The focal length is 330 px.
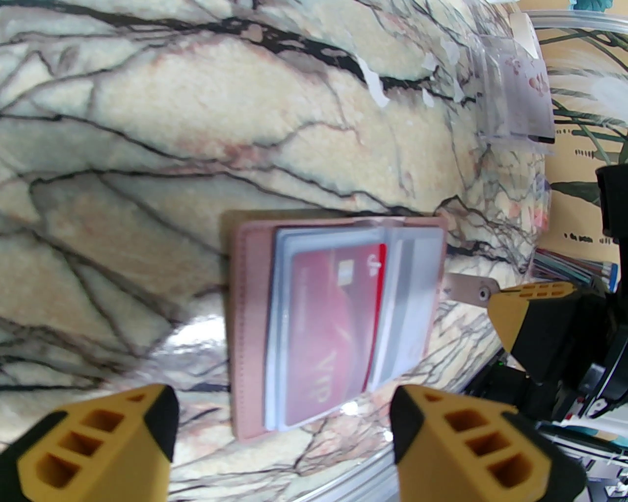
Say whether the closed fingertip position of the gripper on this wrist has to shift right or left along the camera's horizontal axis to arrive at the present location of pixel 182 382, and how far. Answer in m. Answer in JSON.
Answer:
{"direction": "left", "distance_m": 0.034}

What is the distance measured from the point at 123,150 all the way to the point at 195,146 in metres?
0.025

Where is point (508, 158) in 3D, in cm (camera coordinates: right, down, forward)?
(25.9, -9.6, 30.2)

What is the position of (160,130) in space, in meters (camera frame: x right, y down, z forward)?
(-0.040, -0.036, 0.096)

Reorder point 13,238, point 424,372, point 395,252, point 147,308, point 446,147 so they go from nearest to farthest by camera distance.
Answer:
point 13,238 < point 147,308 < point 395,252 < point 446,147 < point 424,372

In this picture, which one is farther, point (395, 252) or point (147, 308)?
point (395, 252)

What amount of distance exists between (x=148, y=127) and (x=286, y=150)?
2.15 inches

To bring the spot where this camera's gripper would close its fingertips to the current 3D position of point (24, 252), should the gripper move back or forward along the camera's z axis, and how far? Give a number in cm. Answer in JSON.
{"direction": "back", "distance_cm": 1.7}

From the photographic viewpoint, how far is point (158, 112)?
0.310 feet

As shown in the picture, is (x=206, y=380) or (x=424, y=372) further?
(x=424, y=372)

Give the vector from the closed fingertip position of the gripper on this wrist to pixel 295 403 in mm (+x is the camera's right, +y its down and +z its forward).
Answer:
(10, 28, 45)

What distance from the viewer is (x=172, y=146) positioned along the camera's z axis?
0.328 feet

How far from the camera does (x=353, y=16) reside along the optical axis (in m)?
0.136

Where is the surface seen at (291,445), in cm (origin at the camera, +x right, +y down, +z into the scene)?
(0.4, 11.4, 15.7)

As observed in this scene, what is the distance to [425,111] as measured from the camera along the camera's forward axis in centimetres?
18.2

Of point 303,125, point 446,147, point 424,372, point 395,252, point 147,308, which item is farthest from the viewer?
point 424,372

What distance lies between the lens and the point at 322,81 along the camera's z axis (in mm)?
131

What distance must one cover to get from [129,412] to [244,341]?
6.1 cm

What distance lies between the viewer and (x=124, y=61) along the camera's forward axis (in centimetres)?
8.3

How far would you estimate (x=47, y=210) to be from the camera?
78 millimetres

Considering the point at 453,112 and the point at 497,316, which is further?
the point at 453,112

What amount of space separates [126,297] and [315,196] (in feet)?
0.280

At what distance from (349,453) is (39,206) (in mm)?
236

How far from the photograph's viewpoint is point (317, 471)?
0.178 m

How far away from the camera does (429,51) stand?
7.08 inches

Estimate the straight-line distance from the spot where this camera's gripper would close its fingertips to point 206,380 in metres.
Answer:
0.040
